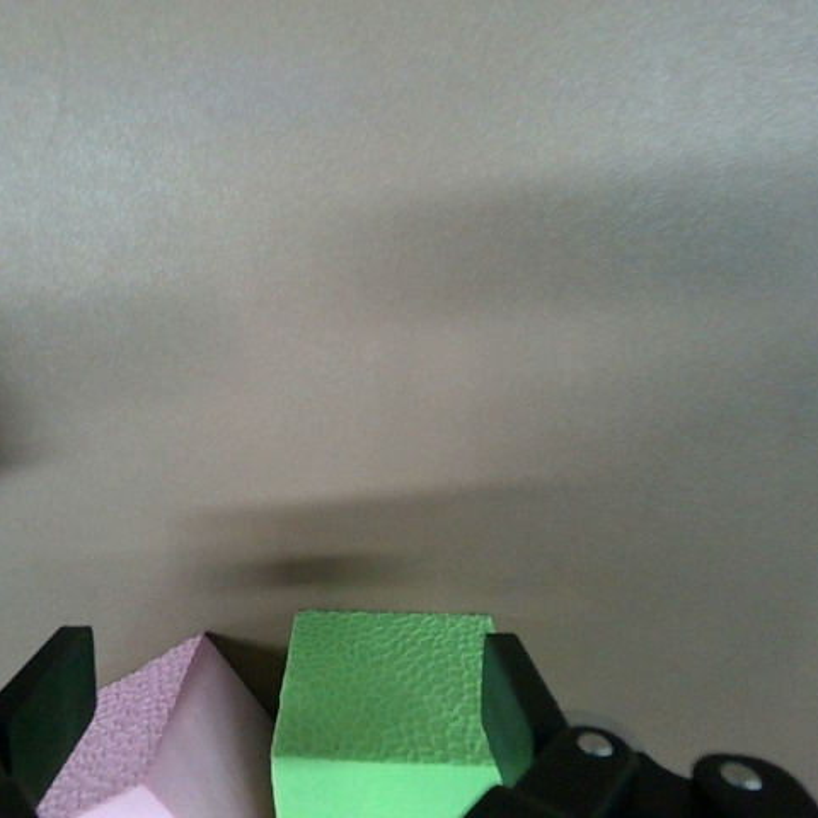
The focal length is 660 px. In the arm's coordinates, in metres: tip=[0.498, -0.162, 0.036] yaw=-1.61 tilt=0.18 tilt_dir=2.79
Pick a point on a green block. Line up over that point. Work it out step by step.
Green block: pixel (380, 737)
Going straight down, the gripper lands at: (304, 581)
Offset right in the image ≈ 0.022 m
Offset up in the image ≈ -0.012 m
Image right, in the arm's axes = (cos(yaw), sin(yaw)) = (cos(-1.61), sin(-1.61)) = (-0.039, -0.999)
Image up, in the arm's axes = (-sin(yaw), cos(yaw)) = (0.999, -0.039)
Move = offset right × image right + offset up × image up = 0.022 × (-0.039, -0.999) + (-0.012) × (0.999, -0.039) = (-0.013, -0.022) m
Goal = tip + move = (0.498, -0.162) + (-0.013, -0.022) = (0.485, -0.184) m
Length of the move = √((-0.013)² + (-0.022)²) = 0.026 m
Lined up before moving (within 0.02 m)? 0.026 ≥ 0.02, so no
